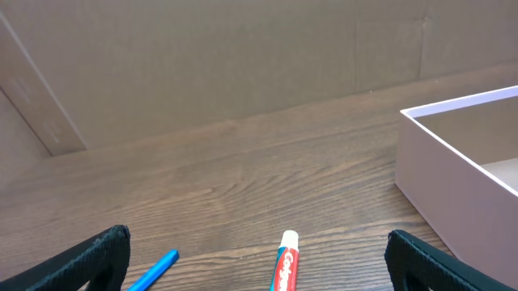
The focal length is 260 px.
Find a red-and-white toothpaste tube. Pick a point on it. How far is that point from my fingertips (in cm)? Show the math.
Where the fingertips would meet: at (257, 239), depth ≈ 9.5 cm
Red-and-white toothpaste tube: at (286, 263), depth ≈ 24.9 cm
Forward = object depth - fingertip depth = 24.9 - 9.5 = 15.4 cm
Right of the fingertips ≈ 2.7 cm
Down from the fingertips ≈ 7.8 cm
Distance = sqrt(forward^2 + right^2 + down^2) = sqrt(15.4^2 + 2.7^2 + 7.8^2) = 17.5 cm
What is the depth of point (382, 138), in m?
0.43
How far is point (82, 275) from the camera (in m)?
0.07
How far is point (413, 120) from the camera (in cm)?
26.5
